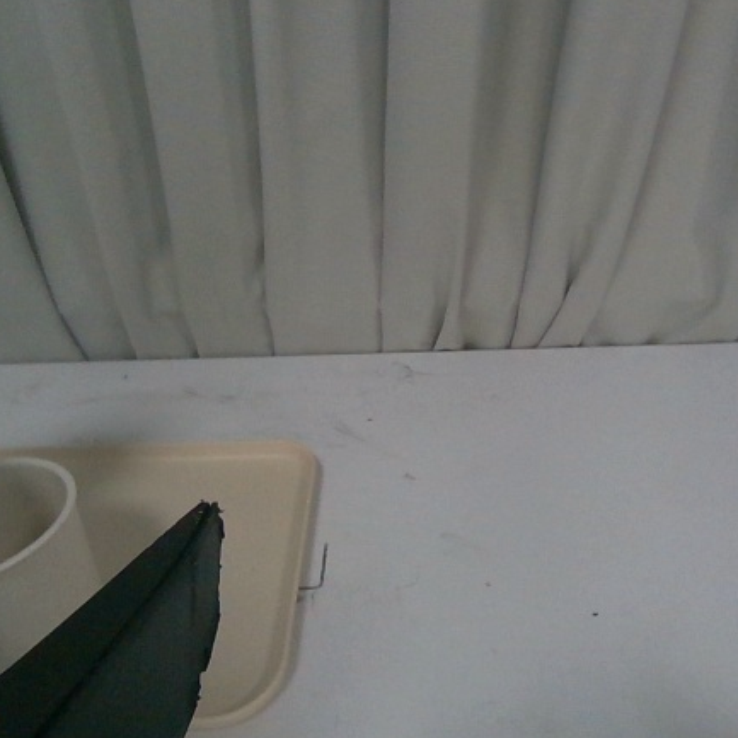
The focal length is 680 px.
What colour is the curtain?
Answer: Light grey
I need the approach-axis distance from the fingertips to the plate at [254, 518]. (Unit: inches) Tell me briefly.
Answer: I'd say 10.5 inches.
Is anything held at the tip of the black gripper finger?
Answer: No, nothing
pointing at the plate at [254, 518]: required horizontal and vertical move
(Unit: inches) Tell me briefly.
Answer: Slide 4.7 inches to the left and 10.2 inches down.
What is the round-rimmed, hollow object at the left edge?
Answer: It is a pale cup.
